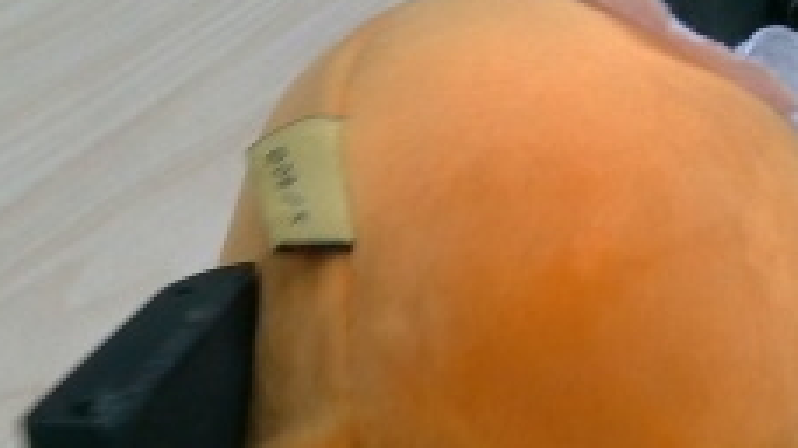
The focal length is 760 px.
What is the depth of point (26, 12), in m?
0.263
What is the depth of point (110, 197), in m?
0.218
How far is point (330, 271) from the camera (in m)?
0.081
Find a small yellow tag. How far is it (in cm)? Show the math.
Location: (299, 169)
Opposite edges: (259, 188), (346, 179)
Size in the image = √((346 − 259)² + (188 − 179)²) = 87 px
True size ≈ 1.0 cm
Depth = focal length × true size ÷ size in the image = 760 × 1.0 ÷ 87 = 8.7 cm
